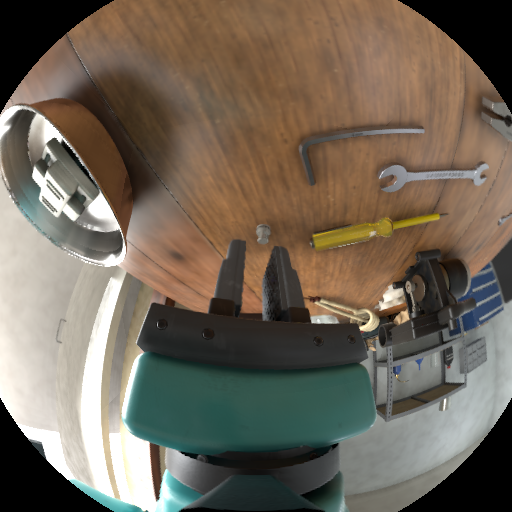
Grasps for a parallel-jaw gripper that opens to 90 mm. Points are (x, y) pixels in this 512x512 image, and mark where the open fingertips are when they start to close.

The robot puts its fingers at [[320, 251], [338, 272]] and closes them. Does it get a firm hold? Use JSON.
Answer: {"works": false, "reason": "misses"}

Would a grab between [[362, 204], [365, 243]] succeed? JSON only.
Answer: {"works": true}

